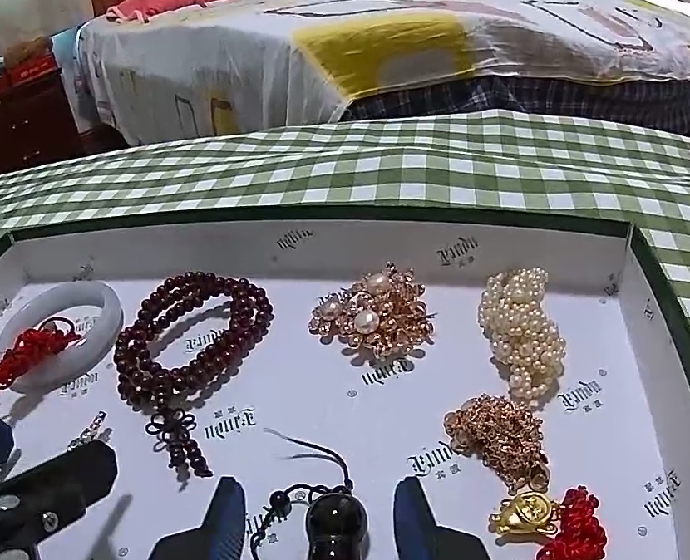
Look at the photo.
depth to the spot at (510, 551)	12.4 cm
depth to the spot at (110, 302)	22.5 cm
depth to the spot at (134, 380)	17.5 cm
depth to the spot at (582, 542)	11.6 cm
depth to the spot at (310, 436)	16.4 cm
